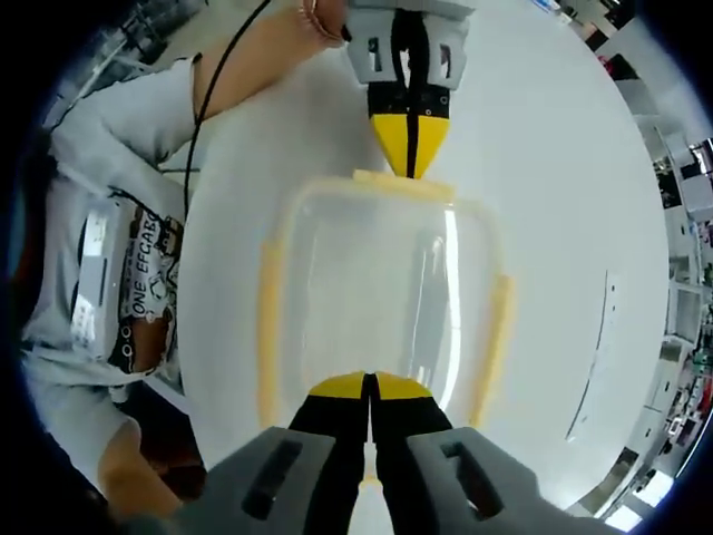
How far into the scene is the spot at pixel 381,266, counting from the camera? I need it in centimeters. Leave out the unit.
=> 20.3
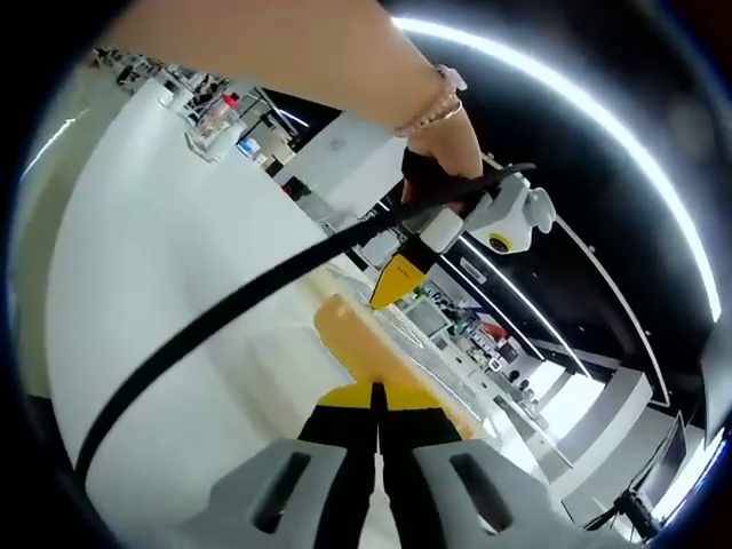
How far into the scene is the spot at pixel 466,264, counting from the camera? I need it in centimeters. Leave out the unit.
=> 503.2
